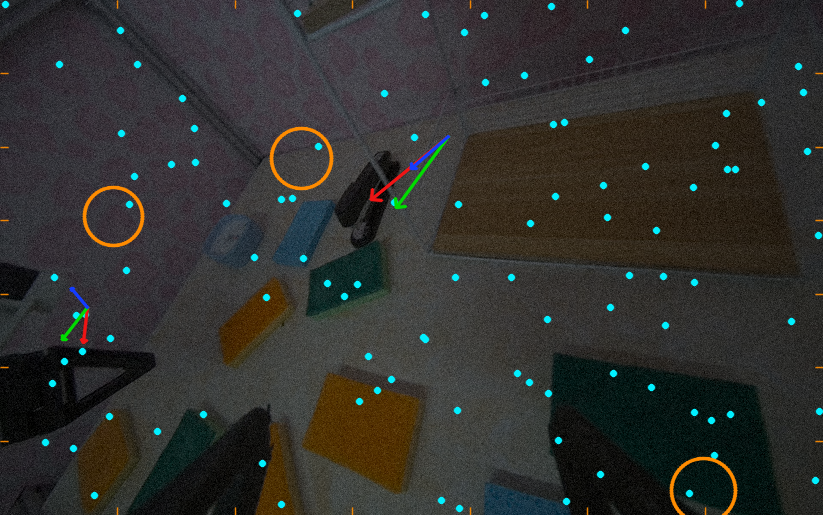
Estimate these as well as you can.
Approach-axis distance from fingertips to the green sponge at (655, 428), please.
about 59 mm
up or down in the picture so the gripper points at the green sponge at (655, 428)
down
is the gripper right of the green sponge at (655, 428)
nope
